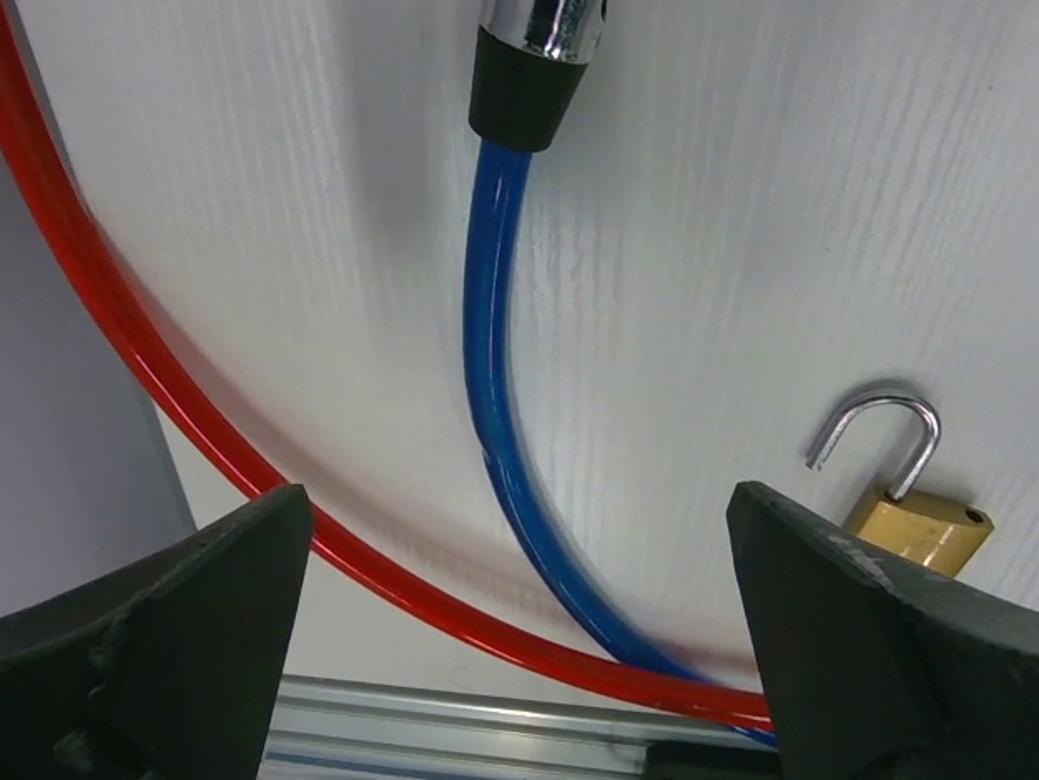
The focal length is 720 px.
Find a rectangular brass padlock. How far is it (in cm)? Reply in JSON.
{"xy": [926, 528], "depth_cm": 21.7}
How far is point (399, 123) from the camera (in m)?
0.176
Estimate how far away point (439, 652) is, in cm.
29.9
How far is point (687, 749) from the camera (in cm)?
31.5
